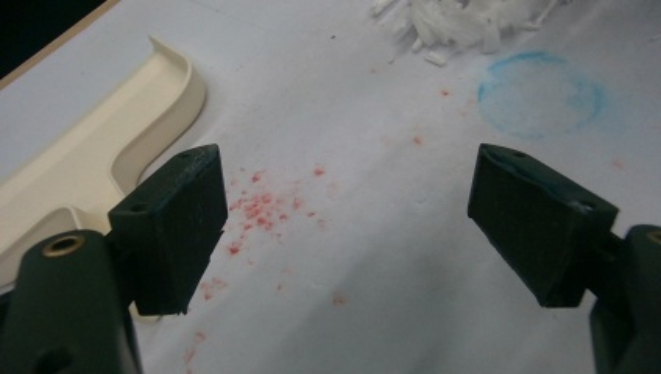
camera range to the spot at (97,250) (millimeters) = 66
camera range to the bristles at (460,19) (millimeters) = 171
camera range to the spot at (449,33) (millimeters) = 169
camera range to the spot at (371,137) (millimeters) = 154
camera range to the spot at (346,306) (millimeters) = 119
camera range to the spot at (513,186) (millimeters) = 76
